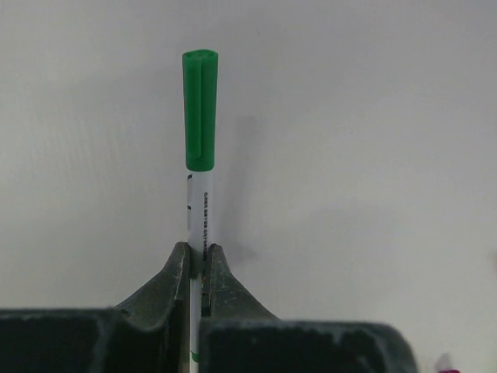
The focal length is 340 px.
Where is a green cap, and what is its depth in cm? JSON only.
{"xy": [201, 61], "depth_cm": 10.8}
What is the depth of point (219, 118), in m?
0.18
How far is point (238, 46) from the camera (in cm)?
18.4
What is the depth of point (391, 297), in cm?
21.2
